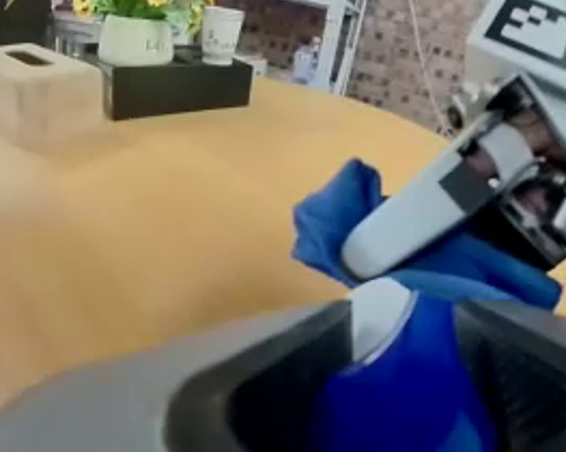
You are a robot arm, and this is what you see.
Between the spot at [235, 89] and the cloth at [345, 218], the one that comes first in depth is the cloth at [345, 218].
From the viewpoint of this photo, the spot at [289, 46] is 60.9 inches away.
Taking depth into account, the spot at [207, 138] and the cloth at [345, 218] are 14.1 inches apart.
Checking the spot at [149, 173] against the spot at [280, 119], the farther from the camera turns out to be the spot at [280, 119].
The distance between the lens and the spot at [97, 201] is 12.7 inches.
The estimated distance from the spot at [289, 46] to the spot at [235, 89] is 47.0 inches.
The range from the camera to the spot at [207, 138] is 18.4 inches.
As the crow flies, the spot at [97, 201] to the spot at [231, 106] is 13.3 inches.
